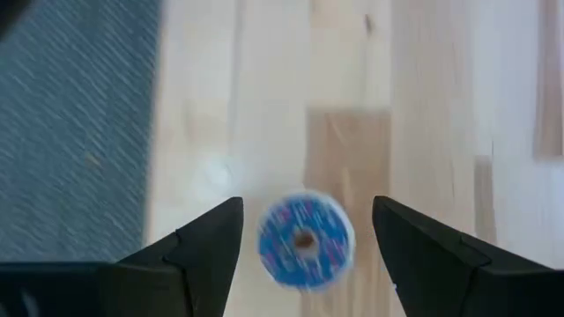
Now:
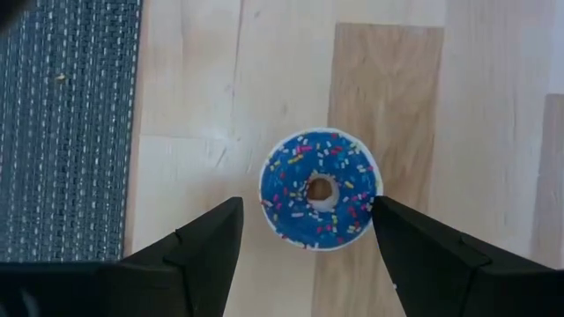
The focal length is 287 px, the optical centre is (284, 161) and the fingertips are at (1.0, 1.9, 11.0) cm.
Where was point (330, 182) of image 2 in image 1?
[310, 234]
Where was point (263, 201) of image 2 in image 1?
[259, 254]
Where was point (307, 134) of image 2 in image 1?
[288, 196]
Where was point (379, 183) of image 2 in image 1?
[351, 234]
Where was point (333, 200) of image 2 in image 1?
[315, 247]
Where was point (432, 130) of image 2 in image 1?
[388, 192]
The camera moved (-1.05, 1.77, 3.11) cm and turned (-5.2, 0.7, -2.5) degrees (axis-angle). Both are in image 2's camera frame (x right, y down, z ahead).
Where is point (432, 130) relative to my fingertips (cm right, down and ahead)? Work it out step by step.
In image 1: (388, 192)
Lens distortion: small
With the camera's turn undone = (388, 192) rotated by (5.2, -0.7, 2.5) degrees = (383, 170)
Parallax in x = 383 - 432 = -49 px
Pixels from centre = 383 - 284 = 99 px
Depth = (focal length * move right - pixels from centre * move ahead) / parallax = (287 * (-1.05) - 99 * 3.11) / (-49) = (-301.35 - 307.89) / (-49) = -609.24 / (-49) = 12.4 cm
Right of the camera = (x - centre x) * depth / focal length = (432 - 284) * 12.4 / 287 = 6.4 cm
Down from the camera = (y - centre y) * depth / focal length = (130 - 161) * 12.4 / 287 = -1.3 cm
From the fingertips = (right, down, depth) - fingertips = (6.4, -1.3, 12.4) - (1.0, 1.9, 11.0) = (5.4, -3.2, 1.4) cm
If I closed now, would that point be between the fingertips? no
